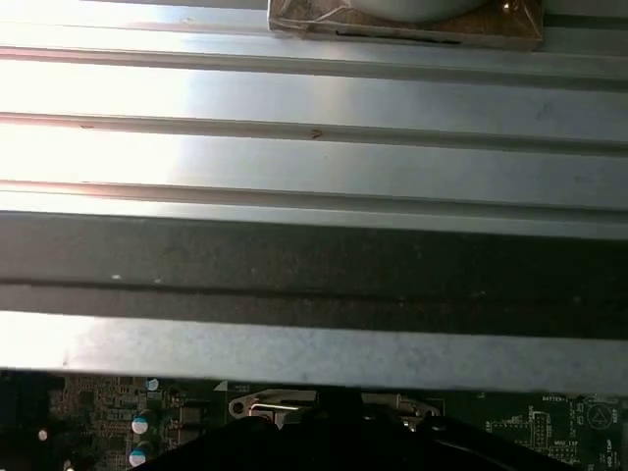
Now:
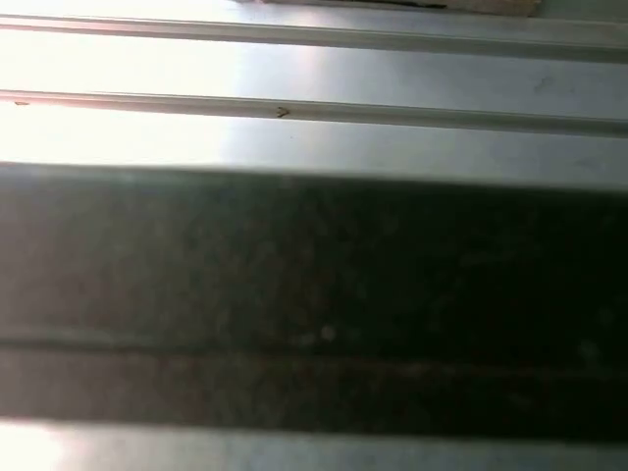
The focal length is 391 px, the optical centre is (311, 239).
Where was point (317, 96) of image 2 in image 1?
[348, 121]
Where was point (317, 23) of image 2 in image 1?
[347, 56]
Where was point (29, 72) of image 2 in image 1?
[95, 100]
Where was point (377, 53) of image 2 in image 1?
[400, 83]
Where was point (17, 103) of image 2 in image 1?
[83, 126]
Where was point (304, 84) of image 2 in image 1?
[337, 110]
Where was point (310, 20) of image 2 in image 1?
[341, 54]
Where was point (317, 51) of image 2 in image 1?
[348, 81]
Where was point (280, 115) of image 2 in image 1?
[314, 136]
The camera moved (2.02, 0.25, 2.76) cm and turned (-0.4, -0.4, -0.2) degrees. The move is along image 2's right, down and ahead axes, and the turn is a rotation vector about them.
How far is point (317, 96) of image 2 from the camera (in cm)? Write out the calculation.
In image 1: (348, 121)
Lens distortion: small
Without the rotation = (348, 121) rotated by (0.4, 0.4, 0.2) degrees = (351, 118)
Disparity in x = 351 - 317 = 34 px
Pixels from centre = 351 - 311 = 40 px
Depth = (focal length * move right - pixels from centre * move ahead) / disparity = (391 * 2.02 - 40 * 2.76) / 34 = (789.82 - 110.4) / 34 = 679.42 / 34 = 20.0 cm
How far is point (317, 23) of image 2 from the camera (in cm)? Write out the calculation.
In image 1: (347, 56)
Lens distortion: small
Without the rotation = (347, 56) rotated by (0.4, 0.4, 0.2) degrees = (351, 53)
Disparity in x = 351 - 317 = 34 px
Pixels from centre = 351 - 311 = 40 px
Depth = (focal length * move right - pixels from centre * move ahead) / disparity = (391 * 2.02 - 40 * 2.76) / 34 = (789.82 - 110.4) / 34 = 679.42 / 34 = 20.0 cm
